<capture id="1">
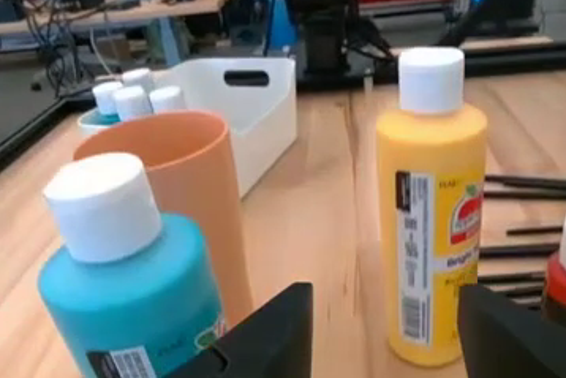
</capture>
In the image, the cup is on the left.
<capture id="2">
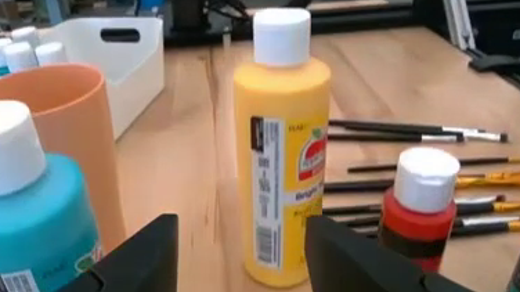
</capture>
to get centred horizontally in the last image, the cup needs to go right.
